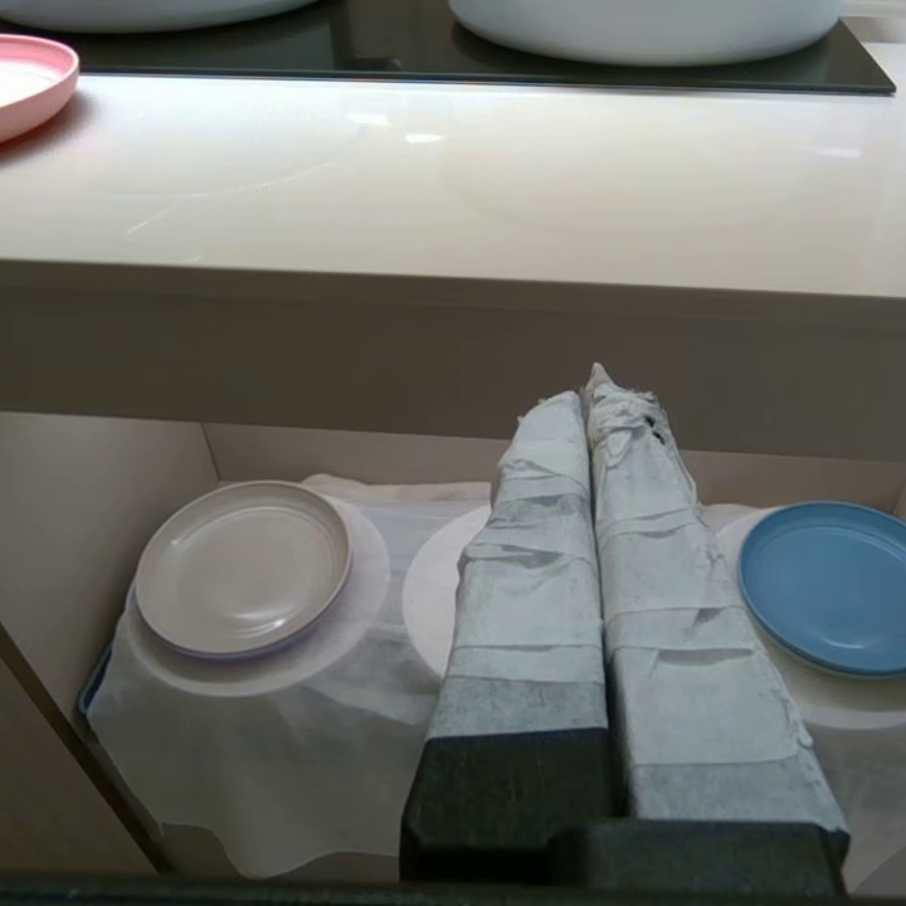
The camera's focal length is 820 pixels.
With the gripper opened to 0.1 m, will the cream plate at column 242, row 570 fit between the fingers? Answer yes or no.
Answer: no
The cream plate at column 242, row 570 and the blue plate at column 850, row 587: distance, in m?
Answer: 0.557
